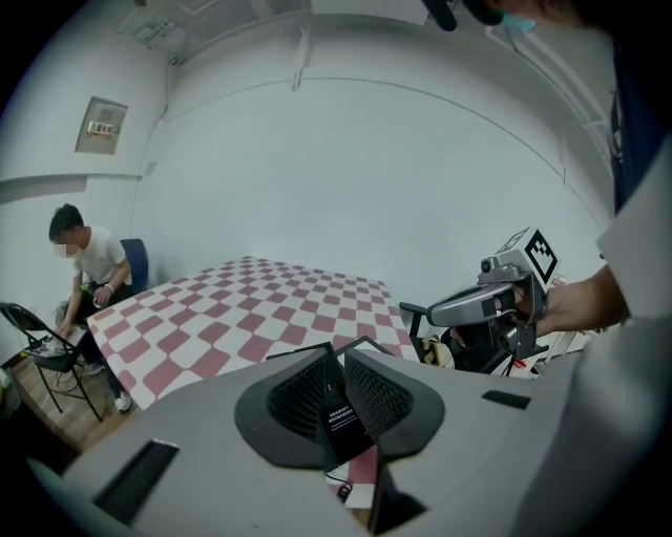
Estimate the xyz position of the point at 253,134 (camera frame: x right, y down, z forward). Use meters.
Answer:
(-0.591, -0.978, 0.865)

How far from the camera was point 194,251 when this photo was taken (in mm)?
1168

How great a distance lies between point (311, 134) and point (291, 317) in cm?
107.9

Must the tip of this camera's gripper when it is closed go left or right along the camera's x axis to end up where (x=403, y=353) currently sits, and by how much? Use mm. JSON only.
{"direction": "right", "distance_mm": 189}

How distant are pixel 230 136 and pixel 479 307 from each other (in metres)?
1.632

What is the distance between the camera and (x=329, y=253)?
1025mm

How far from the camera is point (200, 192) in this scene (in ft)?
3.355

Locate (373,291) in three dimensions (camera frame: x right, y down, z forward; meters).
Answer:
(0.206, 0.119, 0.837)

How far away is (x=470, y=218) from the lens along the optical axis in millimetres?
827

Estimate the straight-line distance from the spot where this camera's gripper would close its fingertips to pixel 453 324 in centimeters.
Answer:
13.0

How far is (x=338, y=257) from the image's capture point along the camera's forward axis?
1.024 meters

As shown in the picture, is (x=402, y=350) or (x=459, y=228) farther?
(x=459, y=228)

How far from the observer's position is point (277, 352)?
1.147 feet

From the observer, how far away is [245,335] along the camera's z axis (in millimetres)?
380

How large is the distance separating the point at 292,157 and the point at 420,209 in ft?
2.885

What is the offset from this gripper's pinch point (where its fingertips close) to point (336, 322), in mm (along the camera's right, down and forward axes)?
(-3, 128, 407)

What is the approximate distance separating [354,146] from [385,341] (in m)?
1.050

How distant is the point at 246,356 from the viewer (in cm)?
31.5

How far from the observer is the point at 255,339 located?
1.228 feet

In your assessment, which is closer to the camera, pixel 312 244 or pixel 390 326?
pixel 390 326

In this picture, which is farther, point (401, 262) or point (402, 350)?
point (401, 262)

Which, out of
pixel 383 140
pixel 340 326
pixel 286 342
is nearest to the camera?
pixel 286 342

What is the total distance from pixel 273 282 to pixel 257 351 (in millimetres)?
440

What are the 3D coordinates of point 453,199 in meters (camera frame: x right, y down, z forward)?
(0.747, -0.440, 0.819)

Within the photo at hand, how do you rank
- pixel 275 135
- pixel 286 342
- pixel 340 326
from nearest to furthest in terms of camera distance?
pixel 286 342
pixel 340 326
pixel 275 135

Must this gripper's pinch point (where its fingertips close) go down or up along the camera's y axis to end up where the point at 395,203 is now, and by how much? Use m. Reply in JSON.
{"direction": "up", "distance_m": 0.450}

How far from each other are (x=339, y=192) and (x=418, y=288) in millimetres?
817
